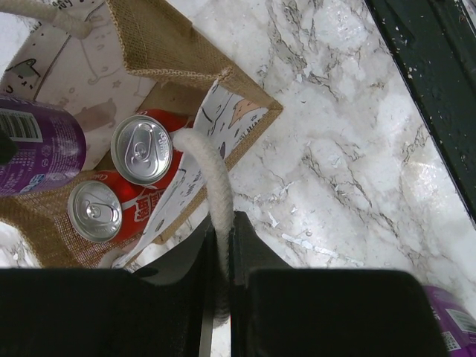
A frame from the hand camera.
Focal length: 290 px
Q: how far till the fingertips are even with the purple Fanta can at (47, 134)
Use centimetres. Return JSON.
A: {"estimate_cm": 5.8}
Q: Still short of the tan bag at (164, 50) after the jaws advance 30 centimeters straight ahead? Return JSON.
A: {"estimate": false}
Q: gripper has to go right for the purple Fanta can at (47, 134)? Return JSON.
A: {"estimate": false}
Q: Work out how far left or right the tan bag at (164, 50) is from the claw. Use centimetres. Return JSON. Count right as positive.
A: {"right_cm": -4.8}
